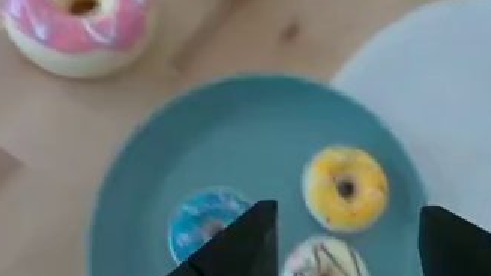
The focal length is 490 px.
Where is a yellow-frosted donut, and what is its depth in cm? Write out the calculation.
Location: (343, 180)
Edges: (304, 189), (388, 189)
Size in pixels = 388 - 304 = 84 px
Actual size ≈ 5.1 cm
Distance from the camera = focal length × actual size / size in pixels = 490 × 5.1 / 84 = 29.8 cm
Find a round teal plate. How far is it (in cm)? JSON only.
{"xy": [236, 135], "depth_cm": 30.0}
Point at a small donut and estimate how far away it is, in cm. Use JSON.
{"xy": [78, 2], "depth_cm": 28.8}
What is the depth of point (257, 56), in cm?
32.3
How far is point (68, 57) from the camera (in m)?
0.270
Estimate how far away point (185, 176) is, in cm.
28.6
